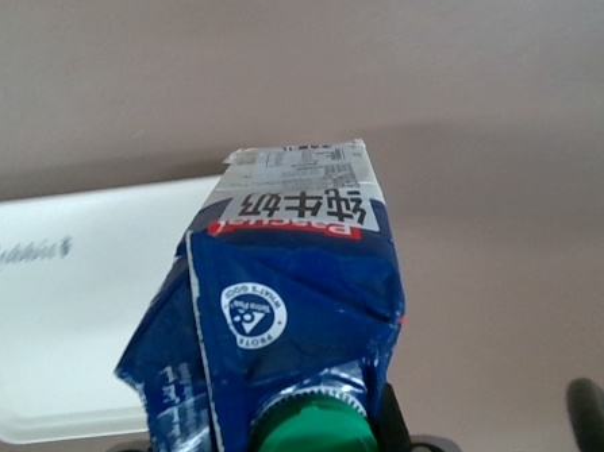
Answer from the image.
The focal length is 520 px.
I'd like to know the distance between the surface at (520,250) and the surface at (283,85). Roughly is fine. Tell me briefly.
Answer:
They're about 235 mm apart.
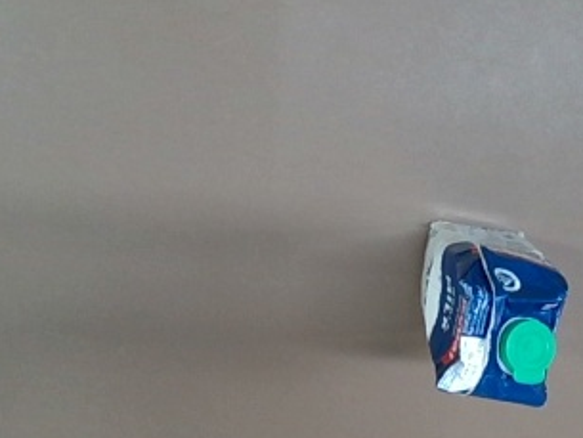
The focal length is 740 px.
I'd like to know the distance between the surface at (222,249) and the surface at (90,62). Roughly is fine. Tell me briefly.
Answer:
They're about 174 mm apart.
